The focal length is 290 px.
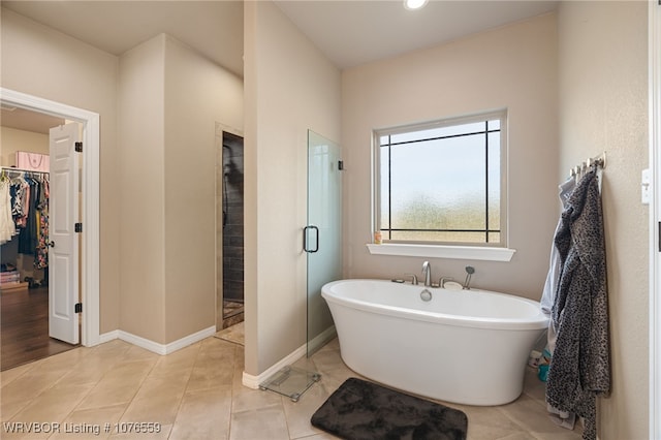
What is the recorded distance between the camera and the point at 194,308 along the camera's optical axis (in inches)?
114

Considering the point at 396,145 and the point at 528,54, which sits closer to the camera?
the point at 528,54

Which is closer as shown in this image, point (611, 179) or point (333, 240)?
point (611, 179)

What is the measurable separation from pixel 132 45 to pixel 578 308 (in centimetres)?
398

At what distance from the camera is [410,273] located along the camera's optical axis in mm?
2887

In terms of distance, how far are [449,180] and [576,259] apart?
4.93ft

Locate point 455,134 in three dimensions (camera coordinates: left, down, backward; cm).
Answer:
(-121, -82, -285)

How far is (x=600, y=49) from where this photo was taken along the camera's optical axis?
1.52 m

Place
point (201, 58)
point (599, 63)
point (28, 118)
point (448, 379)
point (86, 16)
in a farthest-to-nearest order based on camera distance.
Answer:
point (28, 118) → point (201, 58) → point (86, 16) → point (448, 379) → point (599, 63)

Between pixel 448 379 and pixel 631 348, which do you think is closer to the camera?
pixel 631 348

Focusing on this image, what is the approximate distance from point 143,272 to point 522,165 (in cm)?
350

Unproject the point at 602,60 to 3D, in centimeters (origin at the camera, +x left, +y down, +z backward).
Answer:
(-138, -81, -150)

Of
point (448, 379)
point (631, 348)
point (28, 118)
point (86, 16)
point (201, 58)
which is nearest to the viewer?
point (631, 348)

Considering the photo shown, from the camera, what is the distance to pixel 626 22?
4.14 ft

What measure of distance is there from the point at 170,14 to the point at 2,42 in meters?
1.26

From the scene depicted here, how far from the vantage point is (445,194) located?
9.50 ft

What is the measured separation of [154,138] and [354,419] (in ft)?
8.98

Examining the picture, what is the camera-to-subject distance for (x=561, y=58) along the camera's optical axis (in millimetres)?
2236

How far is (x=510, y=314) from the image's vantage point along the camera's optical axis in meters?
2.24

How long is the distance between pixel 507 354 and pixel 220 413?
1.79m

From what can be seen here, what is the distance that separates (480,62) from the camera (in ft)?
8.58

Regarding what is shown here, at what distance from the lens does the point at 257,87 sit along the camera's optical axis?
212cm

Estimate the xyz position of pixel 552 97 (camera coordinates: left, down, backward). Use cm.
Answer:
(-177, -98, -235)
